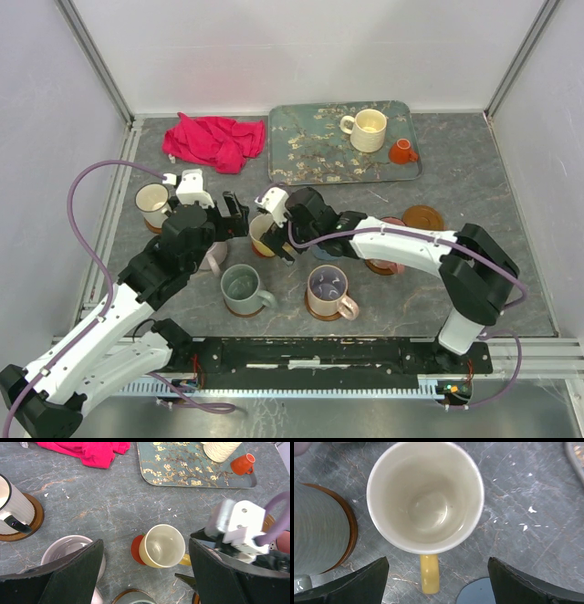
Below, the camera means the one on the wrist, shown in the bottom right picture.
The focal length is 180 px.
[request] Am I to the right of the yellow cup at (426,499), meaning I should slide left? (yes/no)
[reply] Yes
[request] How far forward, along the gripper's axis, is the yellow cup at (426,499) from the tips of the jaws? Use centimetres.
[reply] 9.5 cm
